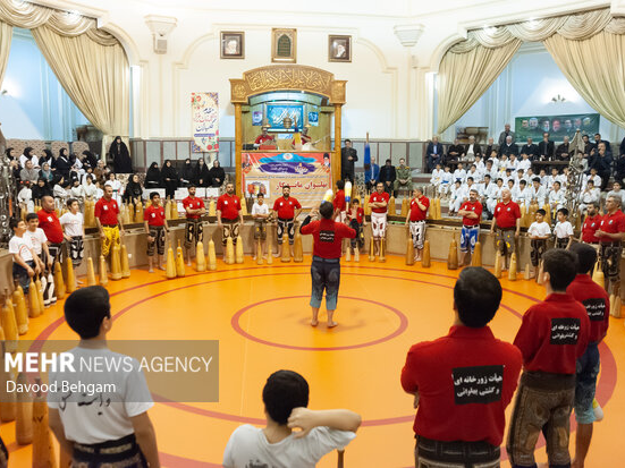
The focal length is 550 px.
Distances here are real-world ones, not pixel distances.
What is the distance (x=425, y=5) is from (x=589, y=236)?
13.0 m

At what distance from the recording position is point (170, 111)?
1923 cm

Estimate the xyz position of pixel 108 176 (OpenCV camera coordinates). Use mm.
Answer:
(-5973, -1692, 16288)

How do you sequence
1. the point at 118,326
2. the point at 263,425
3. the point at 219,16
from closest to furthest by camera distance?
1. the point at 263,425
2. the point at 118,326
3. the point at 219,16

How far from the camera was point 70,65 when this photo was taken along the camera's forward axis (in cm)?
1749

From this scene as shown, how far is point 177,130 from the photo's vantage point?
19351 mm

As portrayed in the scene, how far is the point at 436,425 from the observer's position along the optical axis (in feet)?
8.85

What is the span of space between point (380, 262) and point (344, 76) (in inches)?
362

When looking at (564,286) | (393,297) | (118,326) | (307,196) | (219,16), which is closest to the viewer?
(564,286)

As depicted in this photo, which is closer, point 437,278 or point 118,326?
point 118,326

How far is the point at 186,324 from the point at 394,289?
4.17 meters

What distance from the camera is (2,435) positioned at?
4.97 metres

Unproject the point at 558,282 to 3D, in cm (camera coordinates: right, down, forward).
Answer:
(164, 32, 367)

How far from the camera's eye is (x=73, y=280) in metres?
9.97

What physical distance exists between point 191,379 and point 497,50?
16.8 m

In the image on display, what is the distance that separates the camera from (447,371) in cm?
262

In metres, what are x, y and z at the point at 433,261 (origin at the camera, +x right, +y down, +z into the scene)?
(2.99, 0.67, 13.62)

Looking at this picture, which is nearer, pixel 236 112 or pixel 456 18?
pixel 236 112

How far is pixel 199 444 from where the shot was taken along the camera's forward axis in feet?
15.9

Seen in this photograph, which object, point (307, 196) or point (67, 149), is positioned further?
point (67, 149)

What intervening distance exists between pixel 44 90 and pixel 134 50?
13.9 ft

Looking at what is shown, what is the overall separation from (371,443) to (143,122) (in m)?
16.5

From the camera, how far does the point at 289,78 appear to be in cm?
1642
